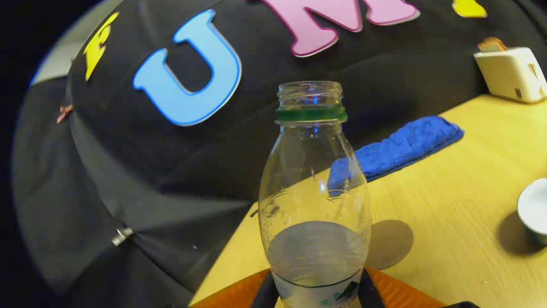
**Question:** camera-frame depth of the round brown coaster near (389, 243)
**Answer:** 20.3 centimeters

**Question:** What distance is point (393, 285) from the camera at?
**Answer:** 8.2 centimeters

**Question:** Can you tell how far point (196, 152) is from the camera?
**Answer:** 60.0 centimeters

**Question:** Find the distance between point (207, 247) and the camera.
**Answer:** 70.2 centimeters

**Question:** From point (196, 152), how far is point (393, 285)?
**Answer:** 60.5 centimeters

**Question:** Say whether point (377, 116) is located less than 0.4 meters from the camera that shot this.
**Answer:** no

